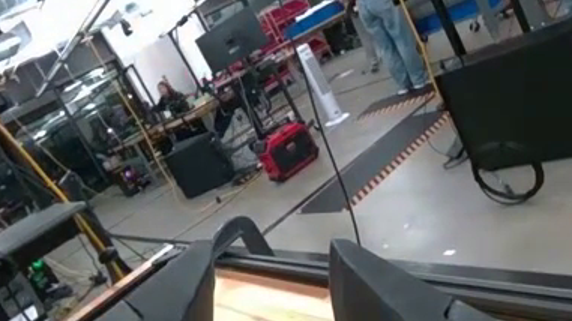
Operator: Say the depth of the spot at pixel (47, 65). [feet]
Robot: The camera is 16.3 ft from the spot at pixel (47, 65).
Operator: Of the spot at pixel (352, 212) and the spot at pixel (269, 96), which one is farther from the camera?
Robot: It's the spot at pixel (269, 96).
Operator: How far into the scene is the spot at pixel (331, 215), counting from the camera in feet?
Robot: The spot at pixel (331, 215) sits about 9.8 ft away.
